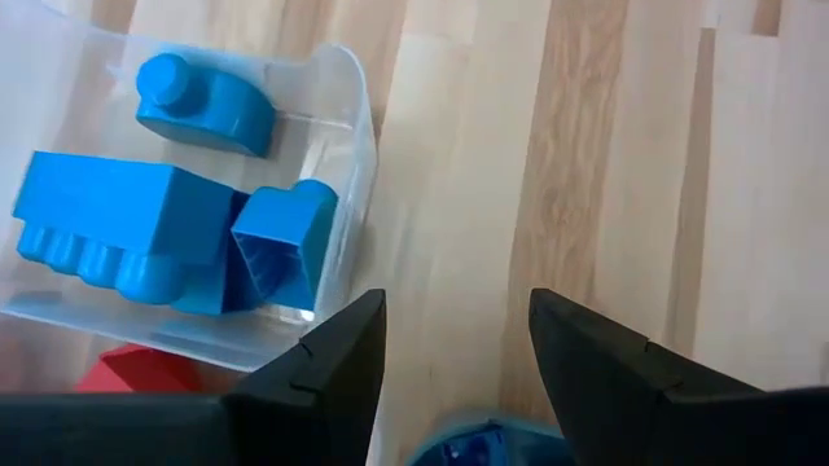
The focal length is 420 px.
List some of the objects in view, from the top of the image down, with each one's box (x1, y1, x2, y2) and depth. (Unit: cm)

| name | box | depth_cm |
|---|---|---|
| clear plastic container | [0, 0, 377, 370] | 26.5 |
| blue toy block | [136, 53, 276, 158] | 20.3 |
| blue toy block | [13, 151, 234, 304] | 17.1 |
| blue toy block | [232, 180, 338, 309] | 18.1 |
| red toy block | [75, 344, 201, 394] | 19.2 |

